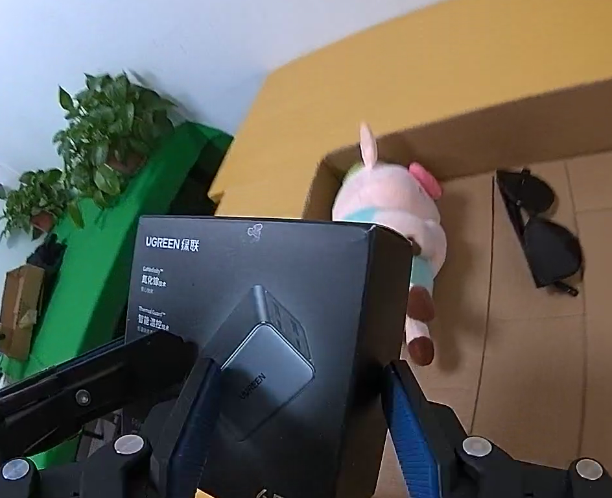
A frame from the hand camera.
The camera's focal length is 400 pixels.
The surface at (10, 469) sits 2.3 in from the camera.
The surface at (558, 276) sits 11.0 in from the camera.
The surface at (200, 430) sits 3.5 in from the camera.
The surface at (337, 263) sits 4.3 in from the camera.
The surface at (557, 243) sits 11.3 in from the camera.
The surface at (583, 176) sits 12.4 in from the camera.
